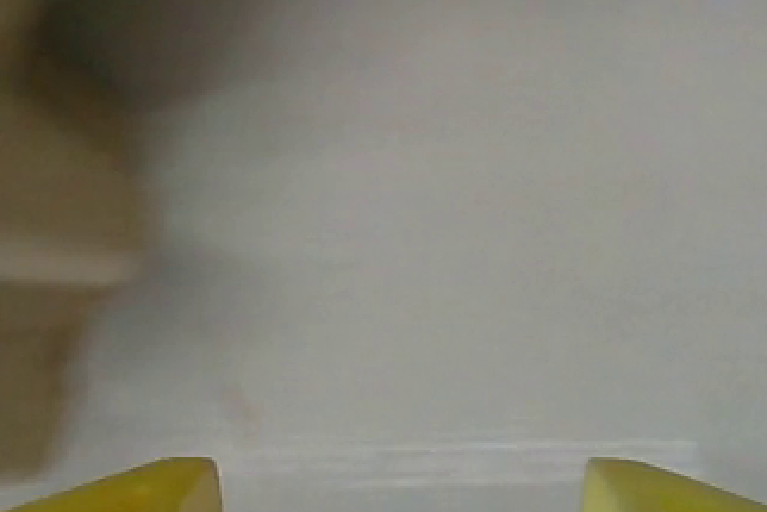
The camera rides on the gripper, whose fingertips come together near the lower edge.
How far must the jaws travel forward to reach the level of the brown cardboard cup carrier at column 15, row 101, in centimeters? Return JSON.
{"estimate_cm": 6.6}
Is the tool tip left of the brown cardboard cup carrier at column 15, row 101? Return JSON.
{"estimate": false}
